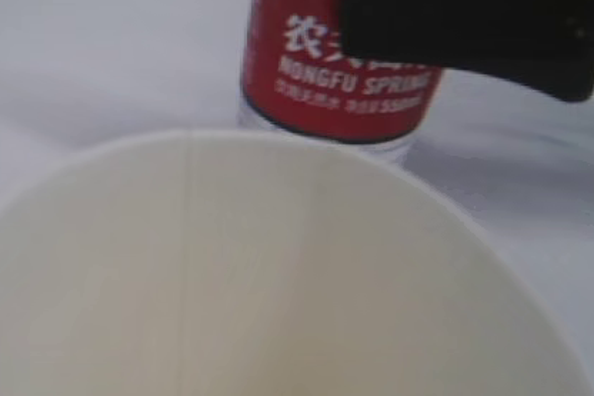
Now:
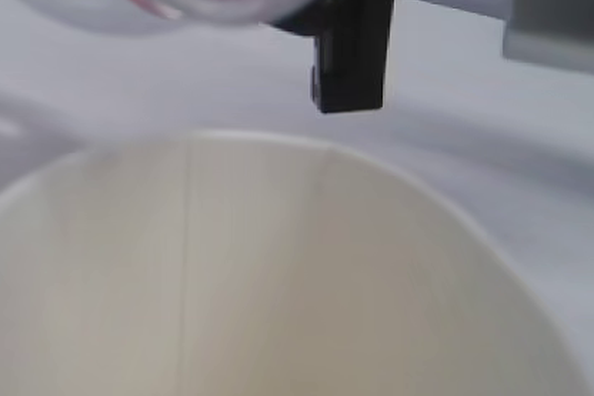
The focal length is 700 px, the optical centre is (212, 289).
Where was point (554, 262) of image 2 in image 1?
out of view
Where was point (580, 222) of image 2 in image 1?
out of view
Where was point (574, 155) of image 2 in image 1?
out of view
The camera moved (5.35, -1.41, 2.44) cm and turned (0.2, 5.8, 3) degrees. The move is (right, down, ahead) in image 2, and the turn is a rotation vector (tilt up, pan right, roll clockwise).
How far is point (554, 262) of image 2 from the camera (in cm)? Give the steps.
Match in image 1: out of view, so can't triangulate
Estimated depth: about 25.5 cm
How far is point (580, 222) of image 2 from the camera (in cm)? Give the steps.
Match in image 1: out of view, so can't triangulate
Estimated depth: about 28.3 cm
